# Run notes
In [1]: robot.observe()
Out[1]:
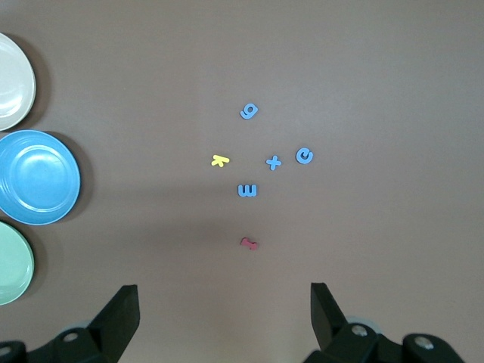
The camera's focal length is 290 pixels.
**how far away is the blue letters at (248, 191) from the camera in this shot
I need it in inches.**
23.6

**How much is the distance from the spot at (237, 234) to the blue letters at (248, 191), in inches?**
3.8

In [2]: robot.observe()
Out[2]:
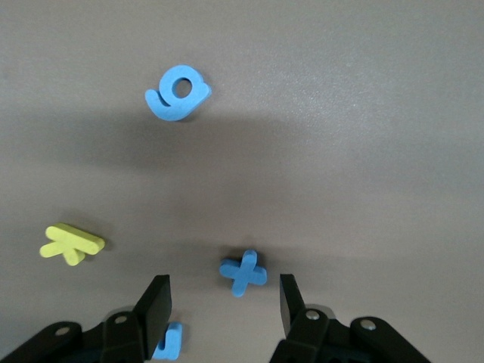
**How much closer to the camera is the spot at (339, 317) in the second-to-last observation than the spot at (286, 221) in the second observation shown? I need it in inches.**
2.6

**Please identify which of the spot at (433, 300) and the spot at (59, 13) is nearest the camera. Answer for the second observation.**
spot at (59, 13)

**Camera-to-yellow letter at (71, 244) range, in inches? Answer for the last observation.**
7.0

